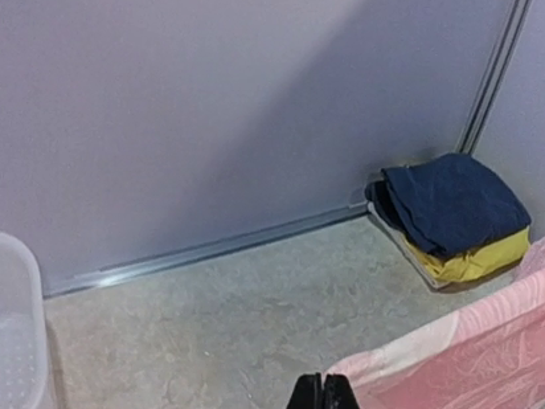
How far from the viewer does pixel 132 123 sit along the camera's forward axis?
0.553 m

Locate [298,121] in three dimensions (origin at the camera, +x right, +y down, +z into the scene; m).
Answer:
(0.039, -0.128, 0.682)

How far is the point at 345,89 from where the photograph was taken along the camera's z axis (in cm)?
68.4

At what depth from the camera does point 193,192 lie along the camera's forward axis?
0.673 meters

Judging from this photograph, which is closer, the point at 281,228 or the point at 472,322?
the point at 472,322

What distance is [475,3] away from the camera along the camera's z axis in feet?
2.256

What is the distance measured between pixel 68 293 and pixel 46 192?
0.552 feet

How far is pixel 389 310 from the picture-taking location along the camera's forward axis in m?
0.686

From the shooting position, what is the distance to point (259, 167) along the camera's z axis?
0.707 metres

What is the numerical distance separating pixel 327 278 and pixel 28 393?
1.588 feet

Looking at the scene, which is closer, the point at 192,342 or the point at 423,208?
the point at 192,342

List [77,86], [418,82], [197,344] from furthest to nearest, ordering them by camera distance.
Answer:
1. [418,82]
2. [197,344]
3. [77,86]

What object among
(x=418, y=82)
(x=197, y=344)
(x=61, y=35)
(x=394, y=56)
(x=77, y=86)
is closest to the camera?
(x=61, y=35)

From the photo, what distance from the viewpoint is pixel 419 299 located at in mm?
709

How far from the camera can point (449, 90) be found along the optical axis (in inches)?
31.74

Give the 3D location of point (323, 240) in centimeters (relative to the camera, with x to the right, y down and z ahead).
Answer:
(8.9, 6.3, 79.2)

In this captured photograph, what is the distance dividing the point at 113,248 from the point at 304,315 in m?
0.309

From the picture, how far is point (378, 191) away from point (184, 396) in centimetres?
48.5

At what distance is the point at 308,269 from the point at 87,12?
0.507 meters

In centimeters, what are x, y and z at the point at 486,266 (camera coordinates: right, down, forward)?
(36.9, 11.5, 72.1)

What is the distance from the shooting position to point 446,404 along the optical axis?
0.159 metres

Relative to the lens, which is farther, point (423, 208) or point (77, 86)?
point (423, 208)

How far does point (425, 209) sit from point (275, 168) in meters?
0.275
